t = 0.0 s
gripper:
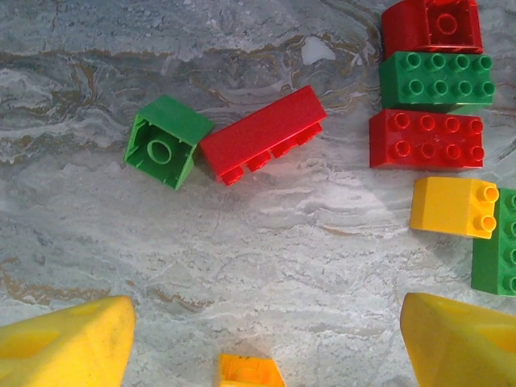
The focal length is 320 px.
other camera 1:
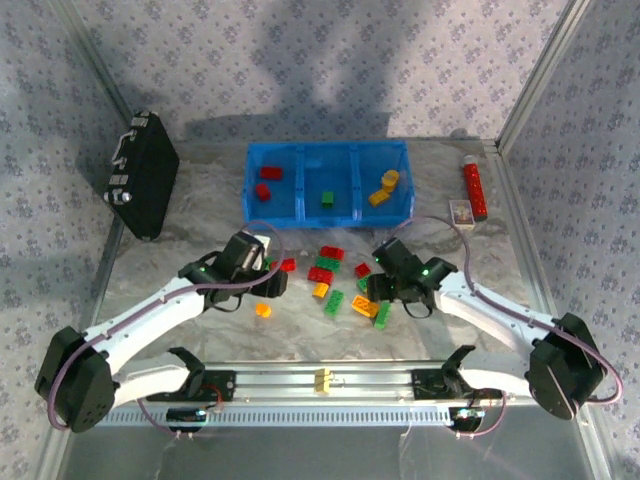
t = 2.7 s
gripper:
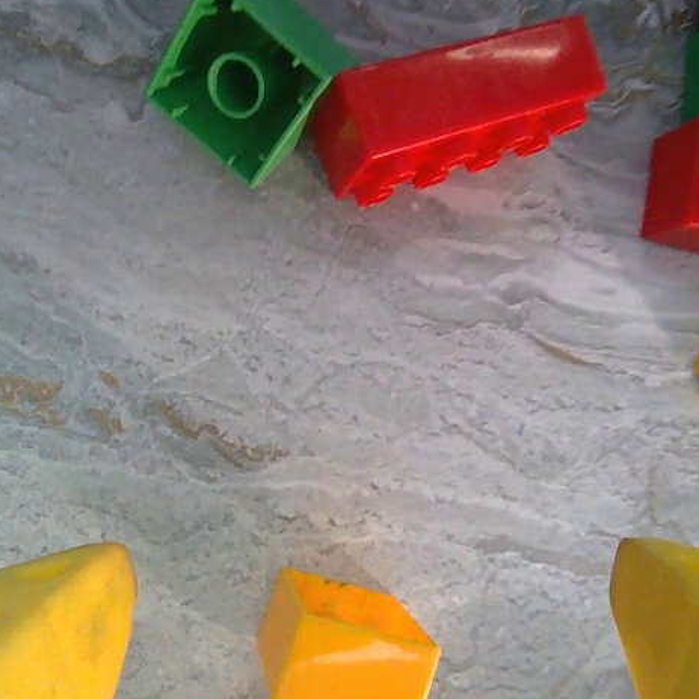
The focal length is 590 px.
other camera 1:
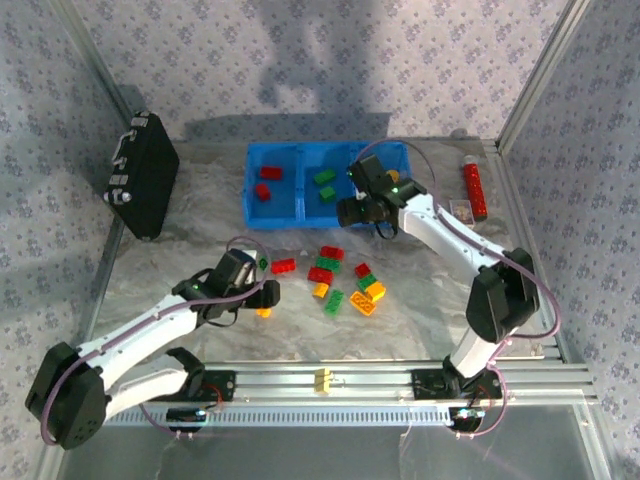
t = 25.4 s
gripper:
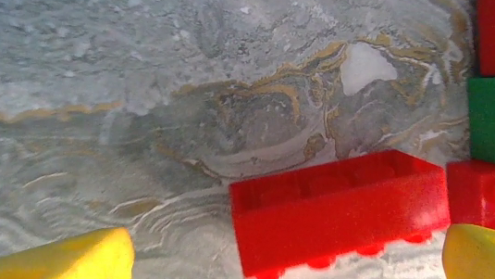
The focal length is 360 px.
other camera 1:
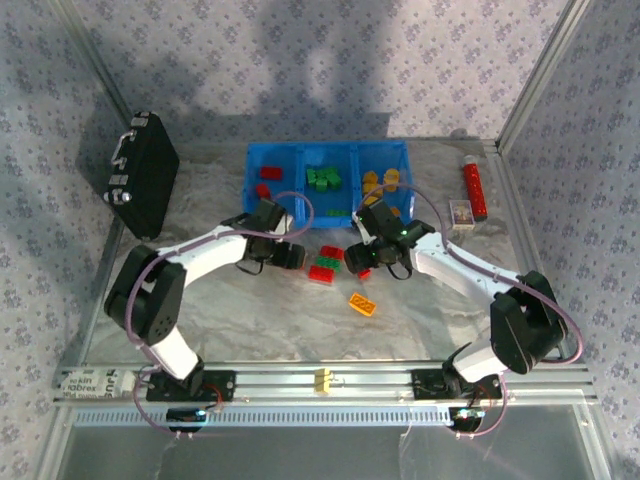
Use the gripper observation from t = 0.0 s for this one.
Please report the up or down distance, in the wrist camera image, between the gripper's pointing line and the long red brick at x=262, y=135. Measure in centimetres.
up: 3.1
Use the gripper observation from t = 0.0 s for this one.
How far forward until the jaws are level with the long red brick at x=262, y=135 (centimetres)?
8.3
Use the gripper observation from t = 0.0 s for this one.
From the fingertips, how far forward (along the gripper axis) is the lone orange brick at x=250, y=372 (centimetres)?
3.4
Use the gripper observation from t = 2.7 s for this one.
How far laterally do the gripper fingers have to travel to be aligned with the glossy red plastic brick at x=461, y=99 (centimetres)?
right: 1.9
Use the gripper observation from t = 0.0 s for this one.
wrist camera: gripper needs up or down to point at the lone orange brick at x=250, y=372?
down
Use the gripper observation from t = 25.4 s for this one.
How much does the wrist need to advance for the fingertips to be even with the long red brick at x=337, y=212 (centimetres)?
1.2
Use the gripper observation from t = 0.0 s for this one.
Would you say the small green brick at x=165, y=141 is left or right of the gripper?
left
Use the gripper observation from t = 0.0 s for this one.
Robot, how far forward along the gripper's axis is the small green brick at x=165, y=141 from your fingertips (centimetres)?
8.2
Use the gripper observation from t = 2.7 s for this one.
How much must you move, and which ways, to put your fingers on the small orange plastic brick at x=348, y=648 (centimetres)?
left: 0.4 / down: 3.3 / forward: 1.2
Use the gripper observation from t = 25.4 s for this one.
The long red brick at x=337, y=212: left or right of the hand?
right
